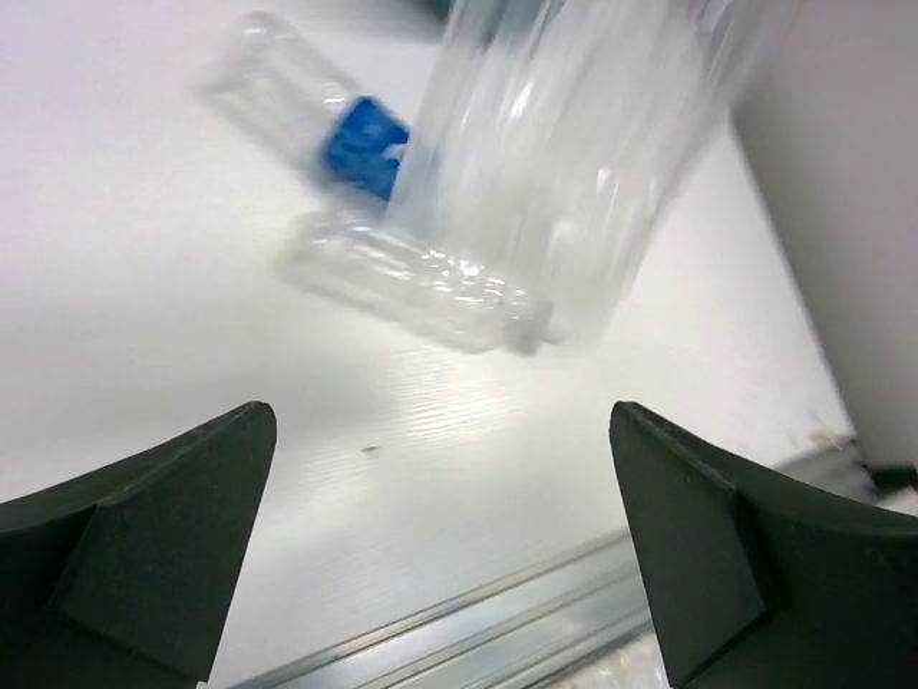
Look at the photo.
**How much is the width of the blue label at x=360, y=144 (centimeters)? Tell me briefly.**
The blue label at x=360, y=144 is approximately 5.3 centimeters in width.

**Depth to the blue label at x=360, y=144, please. Measure in centimeters. Tell me briefly.**
From the viewpoint of this photo, the blue label at x=360, y=144 is 41.1 centimeters away.

